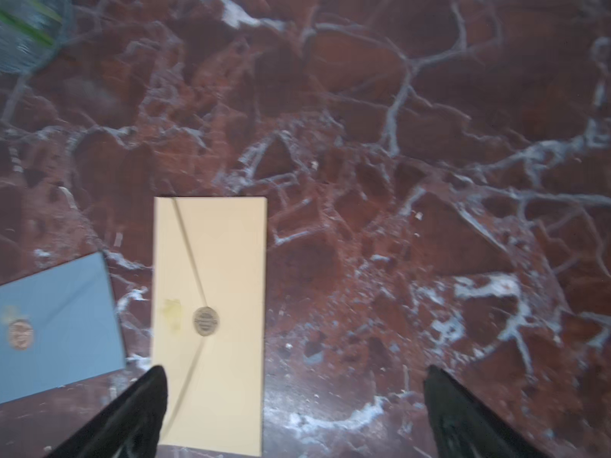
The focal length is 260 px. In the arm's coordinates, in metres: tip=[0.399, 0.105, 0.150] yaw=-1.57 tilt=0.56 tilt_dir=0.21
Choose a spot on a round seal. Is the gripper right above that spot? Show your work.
Round seal: pixel (204, 317)
Spot straight below the gripper: (315, 303)
Offset right in the picture: about -0.107 m
Offset up in the picture: about -0.015 m
Picture right, in the arm's axes = (cos(yaw), sin(yaw)) = (cos(-1.57), sin(-1.57)) = (0.001, -1.000)
Picture up, in the arm's axes = (-sin(yaw), cos(yaw)) = (1.000, 0.001)
Move = offset right * picture right + offset up * picture up = -0.107 * (0.001, -1.000) + (-0.015) * (1.000, 0.001) = (-0.015, 0.107) m
New position = tip + move = (0.399, 0.105) + (-0.015, 0.107) = (0.384, 0.212) m
Distance to move = sqrt((-0.015)^2 + 0.107^2) = 0.108 m
Lined up (within 0.02 m)? 0.108 >= 0.02, so no
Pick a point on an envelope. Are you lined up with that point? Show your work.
Envelope: pixel (214, 365)
Spot straight below the gripper: (315, 303)
Offset right in the picture: about -0.096 m
Offset up in the picture: about -0.056 m
Picture right, in the arm's axes = (cos(yaw), sin(yaw)) = (cos(-1.57), sin(-1.57)) = (0.001, -1.000)
Picture up, in the arm's axes = (-sin(yaw), cos(yaw)) = (1.000, 0.001)
Move = offset right * picture right + offset up * picture up = -0.096 * (0.001, -1.000) + (-0.056) * (1.000, 0.001) = (-0.056, 0.096) m
New position = tip + move = (0.399, 0.105) + (-0.056, 0.096) = (0.343, 0.201) m
Distance to move = sqrt((-0.056)^2 + 0.096^2) = 0.111 m
Lined up (within 0.02 m)? 0.111 >= 0.02, so no
